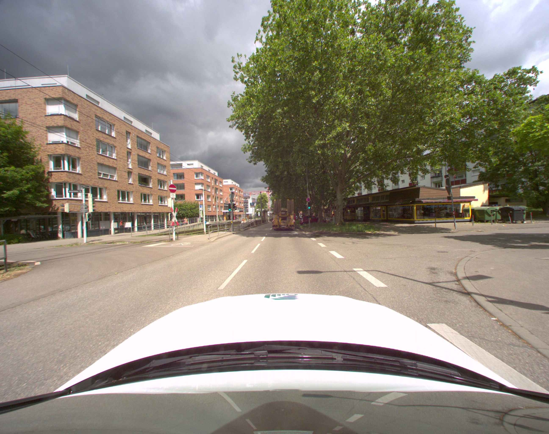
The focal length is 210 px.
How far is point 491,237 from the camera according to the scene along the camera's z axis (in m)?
10.9

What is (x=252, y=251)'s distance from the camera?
361 inches

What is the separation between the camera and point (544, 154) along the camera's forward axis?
8.96m

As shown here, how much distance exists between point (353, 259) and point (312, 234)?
33.7 ft

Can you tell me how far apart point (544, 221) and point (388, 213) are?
12279 mm

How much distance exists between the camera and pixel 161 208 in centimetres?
3600

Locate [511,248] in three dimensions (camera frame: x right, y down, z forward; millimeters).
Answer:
(8839, 1219, 7799)

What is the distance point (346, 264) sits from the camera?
6345mm

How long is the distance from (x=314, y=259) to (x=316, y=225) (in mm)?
19377

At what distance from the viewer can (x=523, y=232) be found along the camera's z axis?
1225 cm

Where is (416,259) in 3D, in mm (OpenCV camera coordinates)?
(4468, 1399, 6619)

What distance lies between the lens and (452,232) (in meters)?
13.9

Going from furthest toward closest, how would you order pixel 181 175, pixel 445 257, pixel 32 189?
1. pixel 181 175
2. pixel 32 189
3. pixel 445 257

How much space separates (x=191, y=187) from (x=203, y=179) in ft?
12.1

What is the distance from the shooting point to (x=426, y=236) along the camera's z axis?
41.8 feet

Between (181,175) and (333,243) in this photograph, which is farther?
(181,175)

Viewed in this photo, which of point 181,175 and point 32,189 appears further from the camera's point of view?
point 181,175

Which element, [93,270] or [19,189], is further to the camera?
[19,189]

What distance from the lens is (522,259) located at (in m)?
5.88

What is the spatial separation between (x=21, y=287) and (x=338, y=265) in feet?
25.9

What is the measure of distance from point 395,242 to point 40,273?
13.9m

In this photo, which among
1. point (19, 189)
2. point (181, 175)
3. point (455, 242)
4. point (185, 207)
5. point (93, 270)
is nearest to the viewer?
point (93, 270)

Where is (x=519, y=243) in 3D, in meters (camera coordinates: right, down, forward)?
(10.44, 1.17, 8.87)
